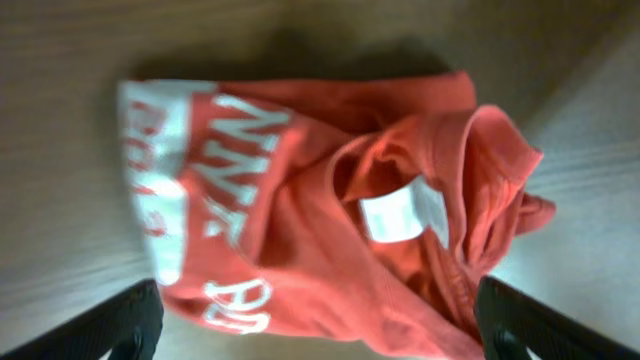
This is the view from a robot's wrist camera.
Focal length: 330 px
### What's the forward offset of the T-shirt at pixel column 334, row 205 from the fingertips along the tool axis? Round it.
Roughly 4 in ahead of the tips.

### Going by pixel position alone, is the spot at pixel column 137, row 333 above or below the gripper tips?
The spot at pixel column 137, row 333 appears below the gripper tips in the image.

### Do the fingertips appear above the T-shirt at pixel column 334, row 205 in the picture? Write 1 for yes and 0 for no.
0.

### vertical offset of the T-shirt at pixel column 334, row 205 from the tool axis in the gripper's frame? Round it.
Move the gripper 1 in down.

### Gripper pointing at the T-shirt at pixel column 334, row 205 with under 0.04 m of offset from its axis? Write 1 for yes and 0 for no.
1

